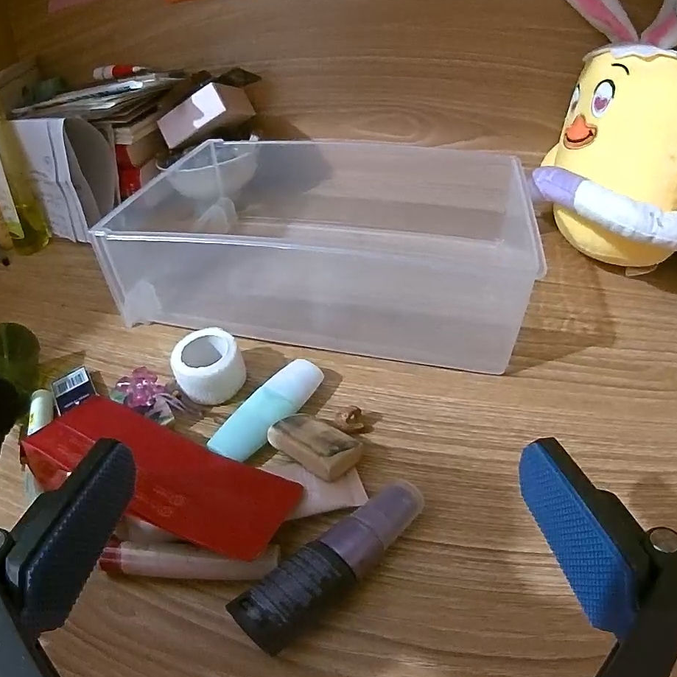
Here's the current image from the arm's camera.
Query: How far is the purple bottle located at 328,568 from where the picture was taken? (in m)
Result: Approx. 0.145 metres
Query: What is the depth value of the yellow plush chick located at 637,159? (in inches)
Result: Approx. 9.2 inches
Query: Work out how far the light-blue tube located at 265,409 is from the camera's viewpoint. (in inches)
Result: Approx. 8.7 inches
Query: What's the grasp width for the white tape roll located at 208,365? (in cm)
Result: Approx. 3.9 centimetres
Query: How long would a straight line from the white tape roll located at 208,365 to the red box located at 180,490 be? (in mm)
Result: Approx. 94 millimetres
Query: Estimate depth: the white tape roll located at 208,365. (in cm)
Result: Approx. 25.2 centimetres
